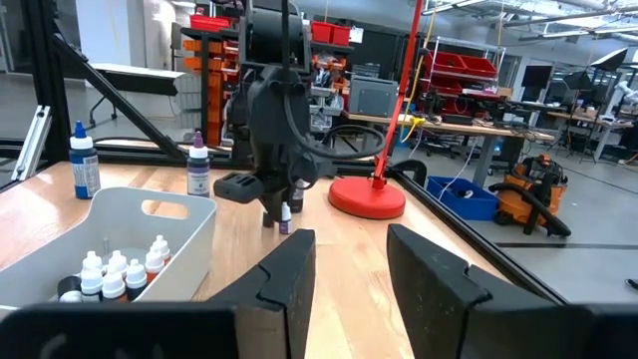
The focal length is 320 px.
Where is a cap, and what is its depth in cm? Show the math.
Pixel: (136, 273)
Edge pixels: (136, 259), (136, 287)
Size in pixels = 287 - 259 = 28 px
Actual size ~ 2.6 cm
Depth = focal length * actual size / size in pixels = 320 * 2.6 / 28 = 29.7 cm
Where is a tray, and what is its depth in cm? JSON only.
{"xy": [116, 220], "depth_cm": 36.6}
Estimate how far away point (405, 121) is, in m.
2.280
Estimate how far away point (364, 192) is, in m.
0.594
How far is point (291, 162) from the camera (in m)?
0.403
